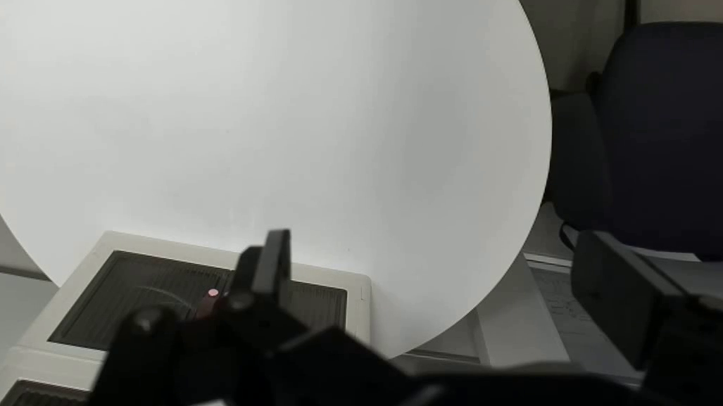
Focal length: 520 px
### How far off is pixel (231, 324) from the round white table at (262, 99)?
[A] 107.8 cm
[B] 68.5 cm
[B] 68.5 cm

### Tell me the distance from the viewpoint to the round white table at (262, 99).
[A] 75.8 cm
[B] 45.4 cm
[A] 75.8 cm

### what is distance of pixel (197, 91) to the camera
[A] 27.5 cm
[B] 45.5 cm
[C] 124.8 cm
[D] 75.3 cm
[D] 75.3 cm

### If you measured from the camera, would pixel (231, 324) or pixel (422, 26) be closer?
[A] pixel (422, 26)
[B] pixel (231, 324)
[B] pixel (231, 324)

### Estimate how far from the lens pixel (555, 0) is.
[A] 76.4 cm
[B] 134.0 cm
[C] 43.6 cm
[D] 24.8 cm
[B] 134.0 cm

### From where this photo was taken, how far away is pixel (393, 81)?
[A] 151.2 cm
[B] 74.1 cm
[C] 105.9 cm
[B] 74.1 cm

